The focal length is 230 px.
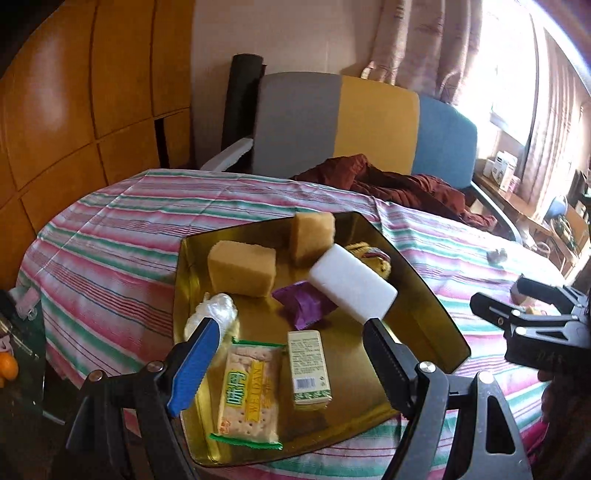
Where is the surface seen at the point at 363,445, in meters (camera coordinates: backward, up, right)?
(-0.151, -0.174, 0.068)

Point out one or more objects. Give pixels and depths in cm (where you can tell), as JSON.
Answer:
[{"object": "white block", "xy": [351, 288], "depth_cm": 24.4}, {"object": "plastic wad", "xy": [216, 314]}, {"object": "purple wrapper", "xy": [304, 304], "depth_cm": 24.0}, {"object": "small green box", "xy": [308, 363], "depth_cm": 18.5}, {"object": "cracker pack", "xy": [247, 391], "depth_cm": 17.3}, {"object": "gold tray", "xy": [354, 373], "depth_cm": 21.4}]

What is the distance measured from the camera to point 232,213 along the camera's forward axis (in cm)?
43.3

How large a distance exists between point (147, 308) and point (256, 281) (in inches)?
6.21

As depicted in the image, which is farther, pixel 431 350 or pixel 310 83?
pixel 310 83

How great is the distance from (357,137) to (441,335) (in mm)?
927

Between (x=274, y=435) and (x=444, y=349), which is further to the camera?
(x=444, y=349)

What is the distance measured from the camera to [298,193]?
502 millimetres

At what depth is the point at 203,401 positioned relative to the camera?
179 mm

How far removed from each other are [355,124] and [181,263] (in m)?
0.947

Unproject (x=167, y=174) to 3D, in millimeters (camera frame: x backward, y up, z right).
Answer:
(-592, 259, -378)

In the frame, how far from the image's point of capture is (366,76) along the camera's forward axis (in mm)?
864

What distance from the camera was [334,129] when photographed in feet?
2.900

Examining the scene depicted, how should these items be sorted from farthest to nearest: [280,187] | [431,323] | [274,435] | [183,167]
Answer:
[183,167], [280,187], [431,323], [274,435]

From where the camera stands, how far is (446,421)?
15.6 centimetres

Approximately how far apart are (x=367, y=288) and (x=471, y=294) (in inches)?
9.30

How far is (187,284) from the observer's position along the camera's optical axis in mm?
271

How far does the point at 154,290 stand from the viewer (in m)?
0.282
